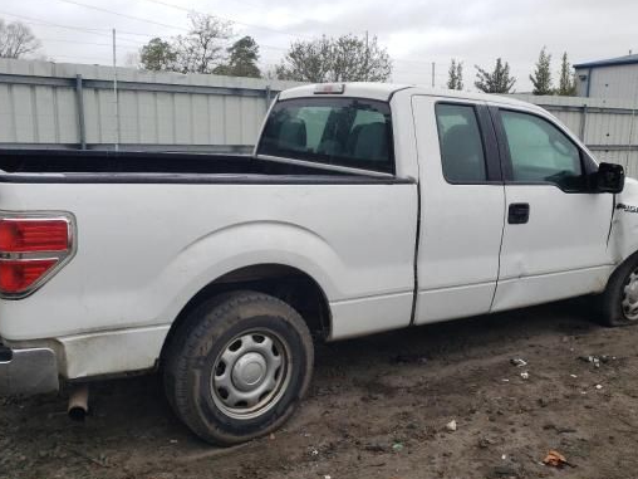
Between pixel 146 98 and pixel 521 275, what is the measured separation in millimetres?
7245

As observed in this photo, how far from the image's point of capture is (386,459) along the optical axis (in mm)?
3549

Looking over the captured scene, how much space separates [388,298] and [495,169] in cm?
127

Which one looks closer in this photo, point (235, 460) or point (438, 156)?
point (235, 460)

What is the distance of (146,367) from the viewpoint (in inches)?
129

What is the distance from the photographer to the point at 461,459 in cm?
357

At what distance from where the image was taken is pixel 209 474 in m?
3.34

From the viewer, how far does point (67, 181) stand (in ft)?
9.56

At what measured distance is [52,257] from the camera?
291 centimetres

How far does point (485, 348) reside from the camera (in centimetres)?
538

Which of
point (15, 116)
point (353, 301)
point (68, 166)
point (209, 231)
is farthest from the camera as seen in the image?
point (15, 116)

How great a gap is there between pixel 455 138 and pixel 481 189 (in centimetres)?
38

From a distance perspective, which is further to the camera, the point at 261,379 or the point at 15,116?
the point at 15,116

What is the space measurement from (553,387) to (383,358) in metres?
1.21

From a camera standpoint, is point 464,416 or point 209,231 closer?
point 209,231

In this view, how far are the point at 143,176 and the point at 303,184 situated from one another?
905 millimetres

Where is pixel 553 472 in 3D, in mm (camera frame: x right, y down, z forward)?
(1205, 1196, 3468)

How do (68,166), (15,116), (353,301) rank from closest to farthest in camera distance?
1. (353,301)
2. (68,166)
3. (15,116)

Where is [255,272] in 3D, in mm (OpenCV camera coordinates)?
(-348, 179, 3695)

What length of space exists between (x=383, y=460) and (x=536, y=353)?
2236 millimetres

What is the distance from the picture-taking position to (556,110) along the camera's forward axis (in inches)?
669

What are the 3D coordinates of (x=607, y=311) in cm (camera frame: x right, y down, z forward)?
(248, 62, 585)

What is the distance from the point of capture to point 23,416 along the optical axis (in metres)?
3.87
